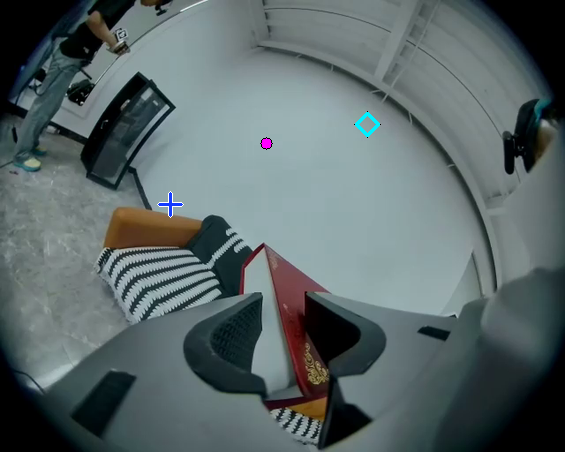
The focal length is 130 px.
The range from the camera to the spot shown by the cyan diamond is 964 mm.
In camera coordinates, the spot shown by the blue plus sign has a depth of 1053 mm.
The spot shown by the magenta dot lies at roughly 1011 mm from the camera.
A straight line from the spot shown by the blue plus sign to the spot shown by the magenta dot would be 1054 mm long.
